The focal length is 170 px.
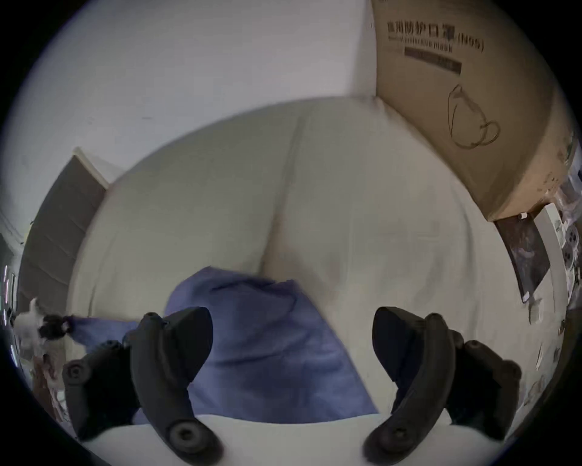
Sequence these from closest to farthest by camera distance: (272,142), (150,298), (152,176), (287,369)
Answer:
(287,369) → (150,298) → (272,142) → (152,176)

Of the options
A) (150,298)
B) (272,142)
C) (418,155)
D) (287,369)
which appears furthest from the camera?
(272,142)

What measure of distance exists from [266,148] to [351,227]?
0.248 metres

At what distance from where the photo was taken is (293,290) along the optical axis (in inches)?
6.88

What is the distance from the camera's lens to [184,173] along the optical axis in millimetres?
359

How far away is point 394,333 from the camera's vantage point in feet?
0.229

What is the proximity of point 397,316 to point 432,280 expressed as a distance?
5.24 inches

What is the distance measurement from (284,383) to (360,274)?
140 mm

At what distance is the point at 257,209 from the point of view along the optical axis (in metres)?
0.247

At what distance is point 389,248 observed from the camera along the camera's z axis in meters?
0.181

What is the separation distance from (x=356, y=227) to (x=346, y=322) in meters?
0.111

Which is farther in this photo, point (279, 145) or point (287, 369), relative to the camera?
point (279, 145)

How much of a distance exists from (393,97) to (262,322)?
66.2 cm

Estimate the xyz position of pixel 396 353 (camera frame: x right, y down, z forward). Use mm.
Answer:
(53, 61, 62)

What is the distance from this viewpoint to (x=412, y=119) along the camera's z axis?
1.051ft

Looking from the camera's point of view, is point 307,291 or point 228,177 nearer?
point 307,291

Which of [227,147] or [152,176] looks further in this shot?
[152,176]

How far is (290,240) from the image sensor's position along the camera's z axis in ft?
0.692

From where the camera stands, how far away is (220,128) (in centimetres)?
46.7

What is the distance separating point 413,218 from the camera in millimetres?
194

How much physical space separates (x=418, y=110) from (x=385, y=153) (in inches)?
8.77

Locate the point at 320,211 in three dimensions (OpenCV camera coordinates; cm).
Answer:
(3.9, -2.8, 22.4)

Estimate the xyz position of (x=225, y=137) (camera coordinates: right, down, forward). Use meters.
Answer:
(-0.181, -0.266, 0.412)
